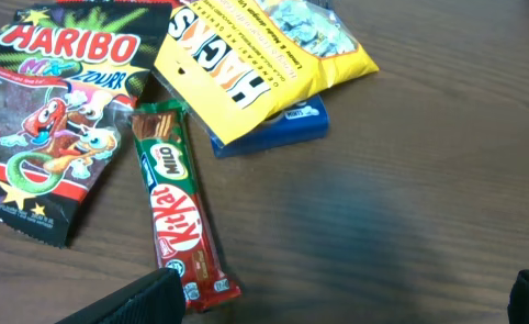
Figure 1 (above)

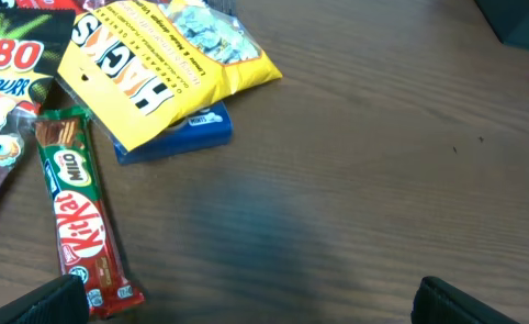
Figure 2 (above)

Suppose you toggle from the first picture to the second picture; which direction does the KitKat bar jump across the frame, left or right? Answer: left
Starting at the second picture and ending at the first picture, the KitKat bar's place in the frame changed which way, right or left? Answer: right
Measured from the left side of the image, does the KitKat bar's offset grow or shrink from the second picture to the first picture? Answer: grow
